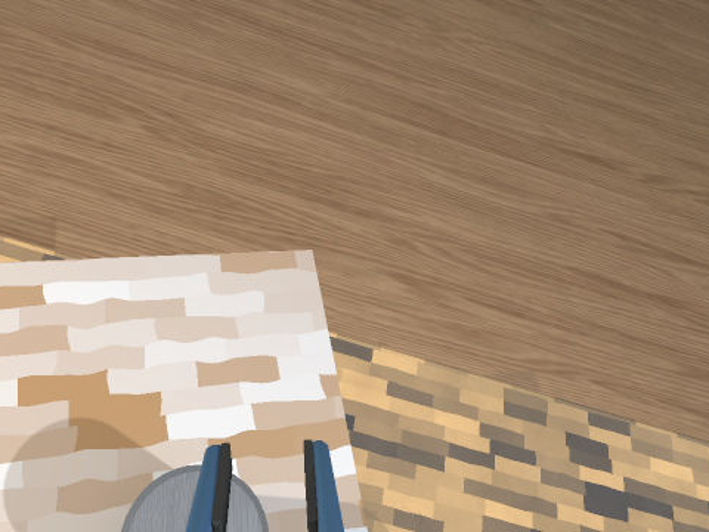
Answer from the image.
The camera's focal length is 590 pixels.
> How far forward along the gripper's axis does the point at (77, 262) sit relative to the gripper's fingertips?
315 millimeters
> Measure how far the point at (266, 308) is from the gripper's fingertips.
341 millimeters
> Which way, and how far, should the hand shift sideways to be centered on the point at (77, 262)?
156 millimeters left
